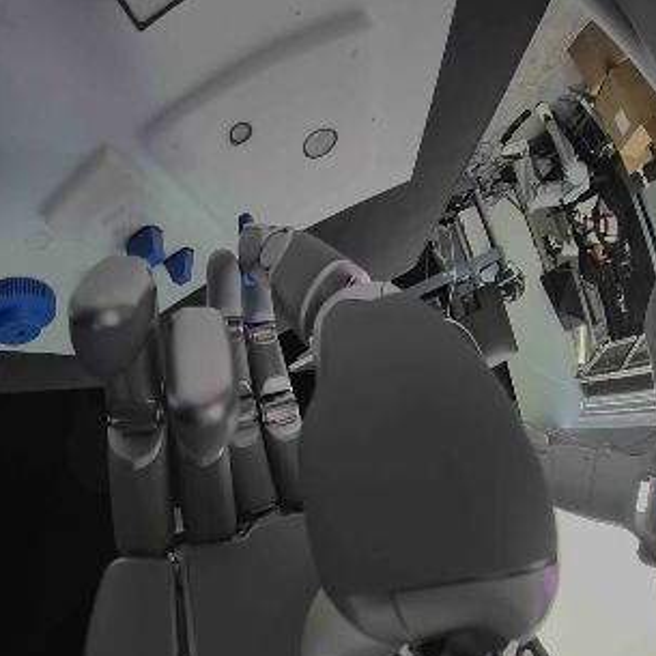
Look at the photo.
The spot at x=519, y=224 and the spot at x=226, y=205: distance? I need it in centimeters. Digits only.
341.7
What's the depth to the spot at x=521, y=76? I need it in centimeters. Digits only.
133.7
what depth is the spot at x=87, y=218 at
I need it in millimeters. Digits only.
122
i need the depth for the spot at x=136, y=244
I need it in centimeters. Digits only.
15.4
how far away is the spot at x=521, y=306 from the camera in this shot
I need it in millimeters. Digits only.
2837
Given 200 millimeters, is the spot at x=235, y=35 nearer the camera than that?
Yes.
